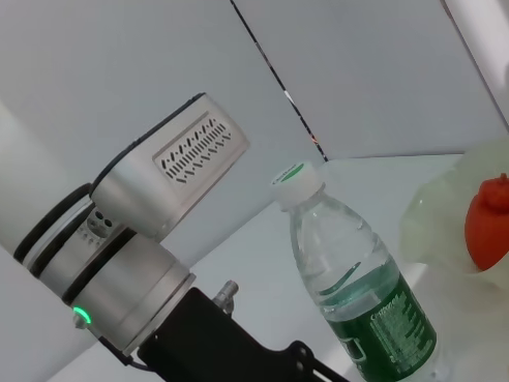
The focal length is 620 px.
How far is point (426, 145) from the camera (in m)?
0.810
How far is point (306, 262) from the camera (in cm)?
39.9
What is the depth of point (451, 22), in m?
0.655
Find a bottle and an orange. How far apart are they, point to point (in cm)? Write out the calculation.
Bottle: at (363, 298), depth: about 39.4 cm
Orange: at (502, 216), depth: about 47.4 cm
Difference across the image: about 11.9 cm
Depth difference = 47.4 - 39.4 = 8.0 cm
Straight-line distance = sqrt(difference across the image^2 + depth difference^2) = sqrt(11.9^2 + 8.0^2) = 14.3 cm
